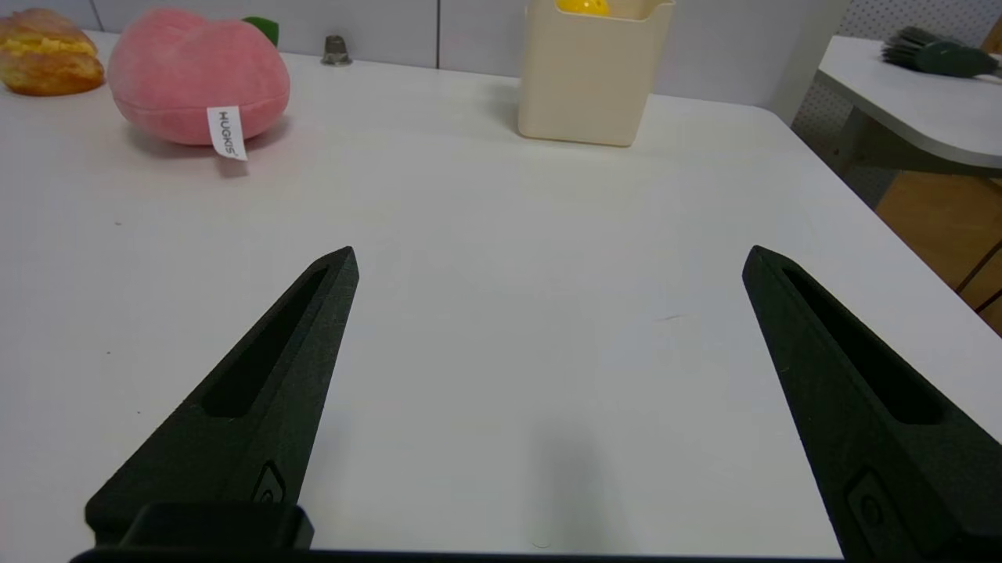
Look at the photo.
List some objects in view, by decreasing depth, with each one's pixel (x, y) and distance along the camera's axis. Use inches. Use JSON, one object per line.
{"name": "dark green brush", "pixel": [916, 48], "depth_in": 33.1}
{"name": "small gray metal part", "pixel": [336, 53], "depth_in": 22.8}
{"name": "beige plastic bin", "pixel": [585, 78], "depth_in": 17.0}
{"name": "yellow toy", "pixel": [43, 53], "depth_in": 16.9}
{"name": "pink peach plush toy", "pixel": [168, 66], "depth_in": 13.5}

